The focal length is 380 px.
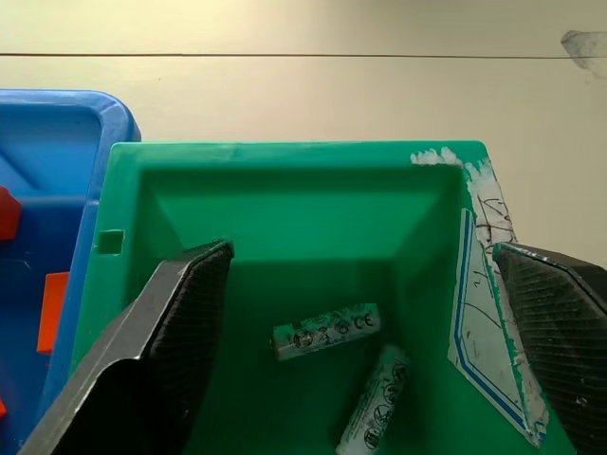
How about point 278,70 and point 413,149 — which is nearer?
point 413,149

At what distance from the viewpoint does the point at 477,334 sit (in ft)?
0.356

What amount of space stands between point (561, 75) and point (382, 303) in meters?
0.223

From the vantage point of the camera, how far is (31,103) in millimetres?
132

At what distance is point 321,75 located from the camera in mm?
238

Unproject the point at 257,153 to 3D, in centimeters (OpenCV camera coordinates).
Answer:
(-1.2, -2.3, 11.4)

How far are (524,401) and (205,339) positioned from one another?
0.251ft

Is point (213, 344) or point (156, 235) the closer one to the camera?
point (213, 344)

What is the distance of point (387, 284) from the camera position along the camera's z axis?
0.172 meters

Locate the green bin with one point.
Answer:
(284, 190)

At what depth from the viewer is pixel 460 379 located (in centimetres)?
11.9

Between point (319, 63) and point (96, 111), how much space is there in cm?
15.2

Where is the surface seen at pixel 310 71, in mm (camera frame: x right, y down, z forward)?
(8, -100, 239)

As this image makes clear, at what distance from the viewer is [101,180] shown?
0.126m

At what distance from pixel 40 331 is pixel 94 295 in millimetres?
77

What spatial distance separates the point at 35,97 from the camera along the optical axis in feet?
0.436

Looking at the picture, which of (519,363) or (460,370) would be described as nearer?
(519,363)

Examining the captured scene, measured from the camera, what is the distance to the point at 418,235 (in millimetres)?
148
